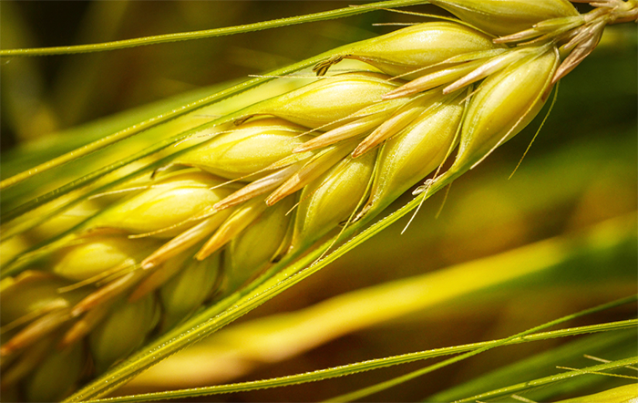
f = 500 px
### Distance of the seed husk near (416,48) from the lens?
0.029m

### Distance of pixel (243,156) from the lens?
0.032m

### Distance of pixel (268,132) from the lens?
0.032m

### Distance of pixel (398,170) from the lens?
0.030m

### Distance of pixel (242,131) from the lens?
0.032m

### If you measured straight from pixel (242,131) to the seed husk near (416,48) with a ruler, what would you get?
0.012m

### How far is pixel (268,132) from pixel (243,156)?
0.002m

